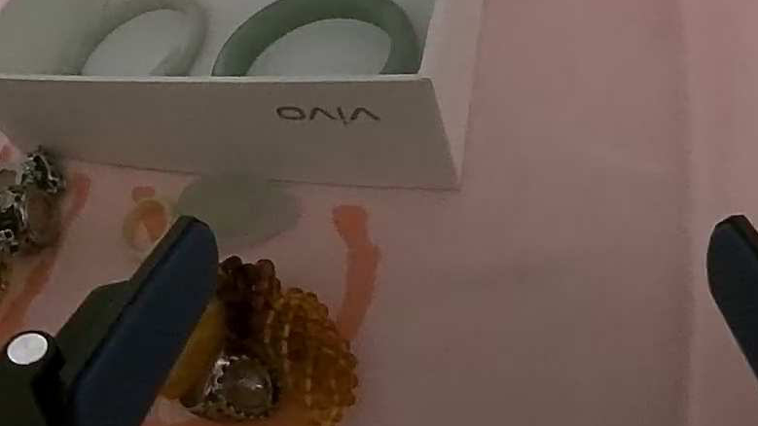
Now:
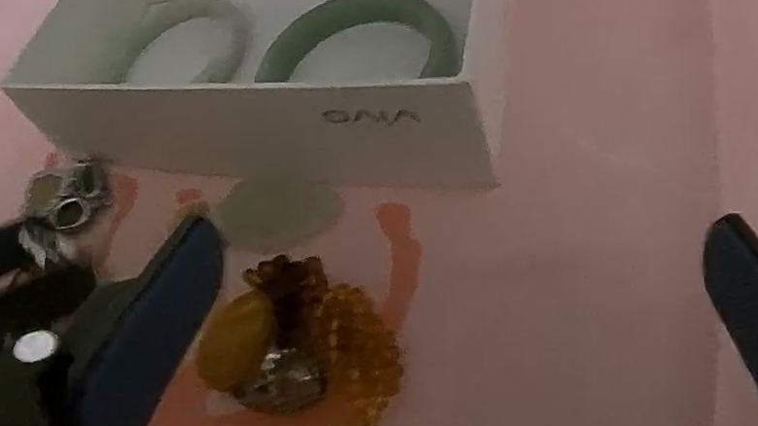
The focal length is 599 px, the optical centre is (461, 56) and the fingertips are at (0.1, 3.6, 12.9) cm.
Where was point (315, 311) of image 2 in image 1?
[267, 317]
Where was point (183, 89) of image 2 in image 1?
[139, 83]
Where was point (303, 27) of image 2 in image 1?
[262, 21]
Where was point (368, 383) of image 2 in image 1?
[322, 393]
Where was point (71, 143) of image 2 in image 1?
[25, 137]
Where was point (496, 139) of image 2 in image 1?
[459, 140]
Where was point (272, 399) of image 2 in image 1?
[223, 408]
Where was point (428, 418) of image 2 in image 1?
out of view
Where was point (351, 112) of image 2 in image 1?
[307, 109]
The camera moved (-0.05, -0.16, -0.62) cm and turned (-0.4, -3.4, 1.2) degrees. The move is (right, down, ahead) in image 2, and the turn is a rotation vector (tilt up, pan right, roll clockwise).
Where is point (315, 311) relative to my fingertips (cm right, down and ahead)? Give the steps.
Match in image 1: (267, 317)
Lens distortion: too large to triangulate
Estimated depth ≈ 13.5 cm
Right of the camera ≈ -3.6 cm
Down from the camera ≈ 6.3 cm
From the fingertips = (right, down, depth) - fingertips = (-3.6, 6.3, 13.5) - (0.1, 3.6, 12.9) = (-3.7, 2.7, 0.6) cm
Would the fingertips close on that exact spot? no
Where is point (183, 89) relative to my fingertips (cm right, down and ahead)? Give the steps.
Match in image 1: (139, 83)
Lens distortion: too large to triangulate
Estimated depth ≈ 15.4 cm
Right of the camera ≈ -7.7 cm
Down from the camera ≈ 0.9 cm
From the fingertips = (right, down, depth) - fingertips = (-7.7, 0.9, 15.4) - (0.1, 3.6, 12.9) = (-7.8, -2.7, 2.5) cm
Would the fingertips close on that exact spot? no
